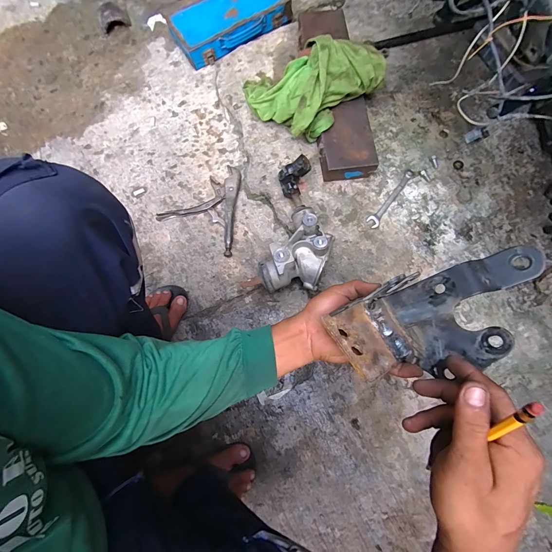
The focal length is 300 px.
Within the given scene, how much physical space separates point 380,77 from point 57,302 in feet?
2.310

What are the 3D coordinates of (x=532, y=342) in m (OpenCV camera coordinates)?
(0.515, 0.134, 0.595)

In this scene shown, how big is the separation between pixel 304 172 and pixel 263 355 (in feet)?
1.354

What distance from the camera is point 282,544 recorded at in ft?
0.950

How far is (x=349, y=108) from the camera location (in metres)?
0.668

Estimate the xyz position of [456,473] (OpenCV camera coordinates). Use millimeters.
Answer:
(129, 141, 211)

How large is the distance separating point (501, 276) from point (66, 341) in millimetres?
444

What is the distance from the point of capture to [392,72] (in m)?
0.747

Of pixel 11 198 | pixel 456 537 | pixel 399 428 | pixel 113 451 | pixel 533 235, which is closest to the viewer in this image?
pixel 456 537

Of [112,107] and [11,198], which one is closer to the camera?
[11,198]

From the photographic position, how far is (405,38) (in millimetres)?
782

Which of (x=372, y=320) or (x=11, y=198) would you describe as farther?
(x=372, y=320)

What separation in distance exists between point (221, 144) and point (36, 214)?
23.24 inches

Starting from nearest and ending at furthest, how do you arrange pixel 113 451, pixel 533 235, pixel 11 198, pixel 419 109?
1. pixel 11 198
2. pixel 113 451
3. pixel 533 235
4. pixel 419 109

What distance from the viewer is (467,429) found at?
0.706 ft

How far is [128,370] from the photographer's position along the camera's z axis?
31.5 cm

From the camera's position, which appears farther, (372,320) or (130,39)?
(130,39)

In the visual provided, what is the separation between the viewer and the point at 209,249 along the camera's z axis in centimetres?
68.6

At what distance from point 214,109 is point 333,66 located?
336mm

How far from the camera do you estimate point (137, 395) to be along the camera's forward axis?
0.320 meters

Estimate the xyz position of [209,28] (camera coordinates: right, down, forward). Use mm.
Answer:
(-173, -645, 774)

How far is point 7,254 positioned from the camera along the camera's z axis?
245mm

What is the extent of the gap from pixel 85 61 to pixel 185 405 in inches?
40.43
